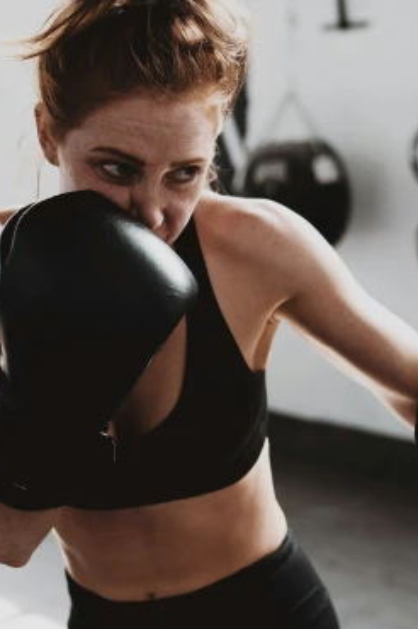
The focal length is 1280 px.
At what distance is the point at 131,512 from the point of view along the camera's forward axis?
116cm

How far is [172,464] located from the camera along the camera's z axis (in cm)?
113

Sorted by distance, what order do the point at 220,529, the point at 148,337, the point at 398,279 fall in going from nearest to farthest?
the point at 148,337 → the point at 220,529 → the point at 398,279

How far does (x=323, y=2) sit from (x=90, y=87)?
3620 millimetres

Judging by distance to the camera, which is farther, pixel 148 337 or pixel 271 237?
pixel 271 237

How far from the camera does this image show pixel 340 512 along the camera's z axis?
395 cm

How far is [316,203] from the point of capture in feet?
14.1

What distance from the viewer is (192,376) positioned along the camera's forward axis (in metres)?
1.13

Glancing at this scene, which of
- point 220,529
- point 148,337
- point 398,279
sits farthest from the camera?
point 398,279

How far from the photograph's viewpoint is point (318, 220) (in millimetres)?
4318

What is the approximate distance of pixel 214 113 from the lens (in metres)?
1.08

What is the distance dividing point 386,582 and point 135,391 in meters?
2.30

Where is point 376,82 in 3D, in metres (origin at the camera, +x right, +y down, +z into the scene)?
(0.57, -0.79, 4.34)

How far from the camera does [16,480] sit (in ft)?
3.24

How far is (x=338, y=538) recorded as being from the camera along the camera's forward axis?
3.69 meters

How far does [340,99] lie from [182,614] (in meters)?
3.51

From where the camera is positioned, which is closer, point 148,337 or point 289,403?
point 148,337

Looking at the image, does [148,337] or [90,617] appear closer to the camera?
[148,337]

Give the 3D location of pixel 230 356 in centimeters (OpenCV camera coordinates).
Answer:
(2, 4, 115)

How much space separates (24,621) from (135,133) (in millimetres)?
2264

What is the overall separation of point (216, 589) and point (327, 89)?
3.54m

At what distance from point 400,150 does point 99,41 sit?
11.0 ft

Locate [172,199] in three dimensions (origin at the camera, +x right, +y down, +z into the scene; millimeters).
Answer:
(-30, -96, 1064)
